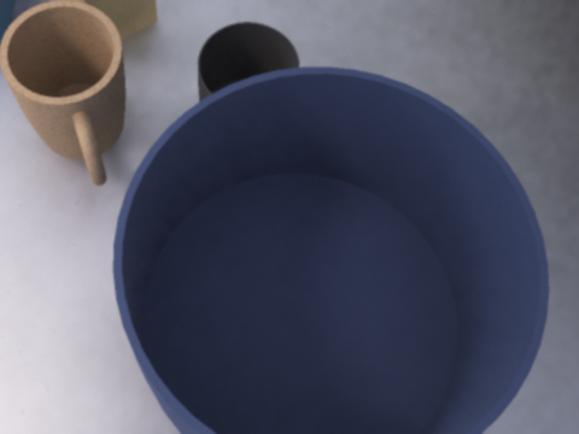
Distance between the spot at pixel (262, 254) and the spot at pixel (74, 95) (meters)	0.16
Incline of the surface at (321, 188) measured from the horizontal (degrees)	0
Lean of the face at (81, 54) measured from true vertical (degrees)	5
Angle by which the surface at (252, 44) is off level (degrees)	89
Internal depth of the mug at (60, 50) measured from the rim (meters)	0.08
